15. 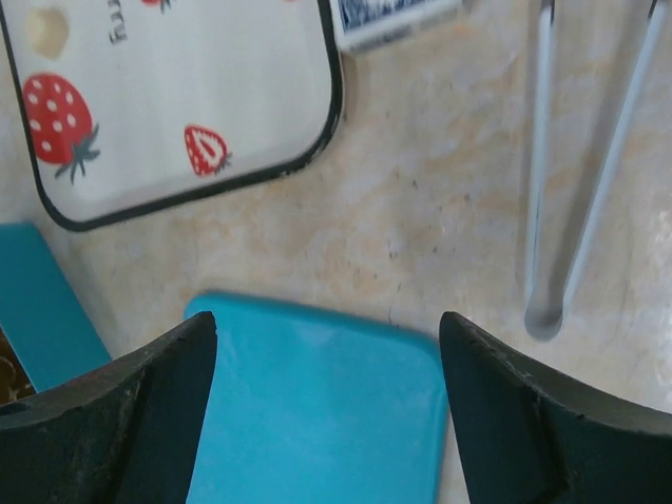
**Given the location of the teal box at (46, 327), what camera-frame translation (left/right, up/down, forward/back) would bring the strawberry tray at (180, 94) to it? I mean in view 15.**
0.118 m to the left, 0.162 m down and 0.043 m forward.

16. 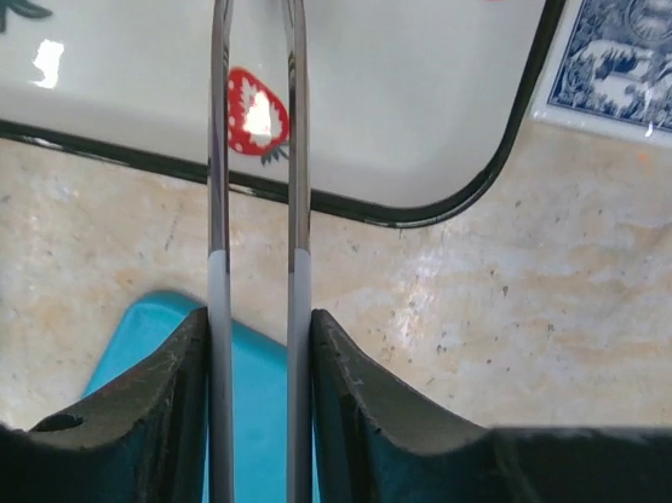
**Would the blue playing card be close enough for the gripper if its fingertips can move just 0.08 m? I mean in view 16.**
Nope.

